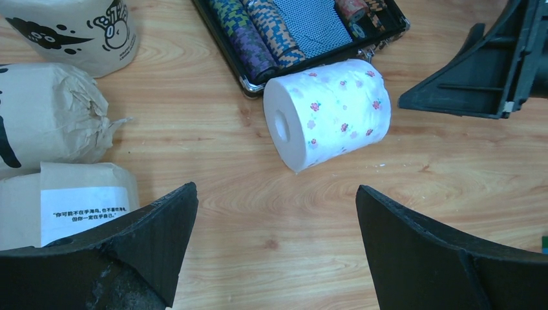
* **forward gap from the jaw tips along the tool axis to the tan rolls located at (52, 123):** 84 millimetres
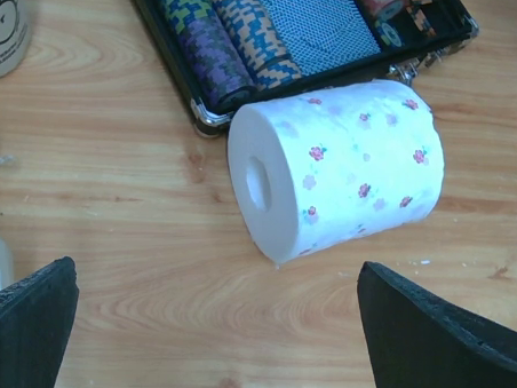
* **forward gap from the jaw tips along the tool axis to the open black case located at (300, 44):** 301 millimetres
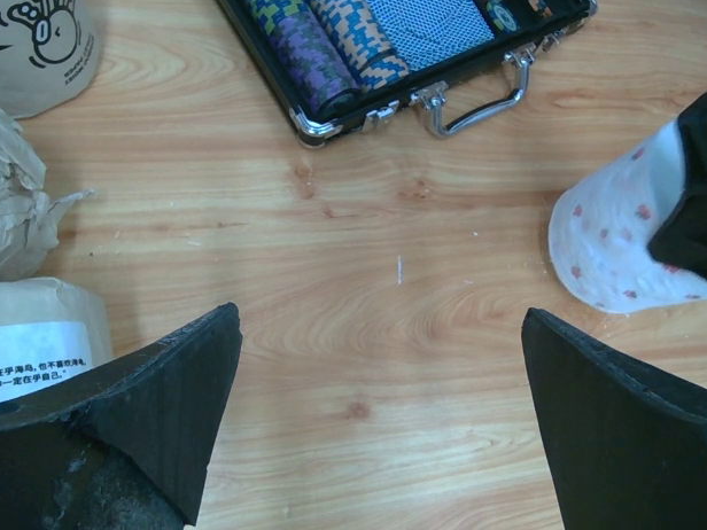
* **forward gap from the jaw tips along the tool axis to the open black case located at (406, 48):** 291 millimetres
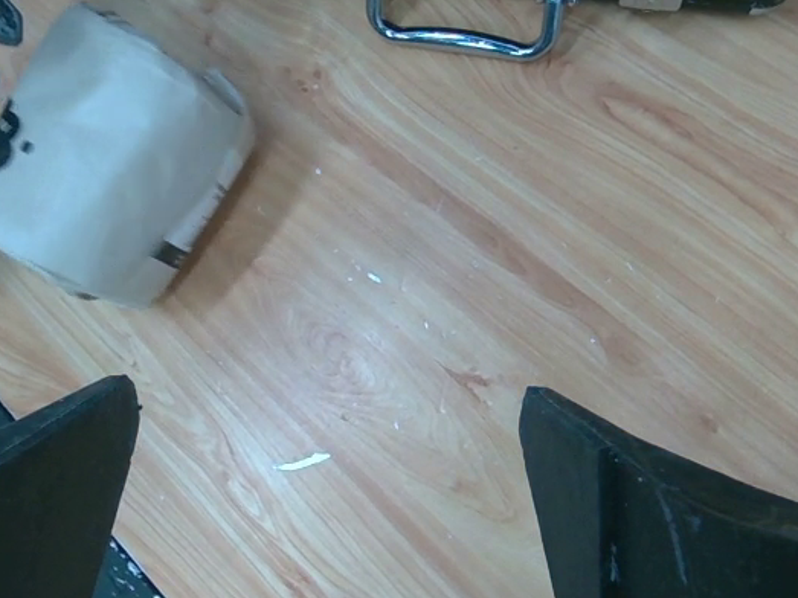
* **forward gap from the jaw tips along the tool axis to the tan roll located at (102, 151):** 161 millimetres
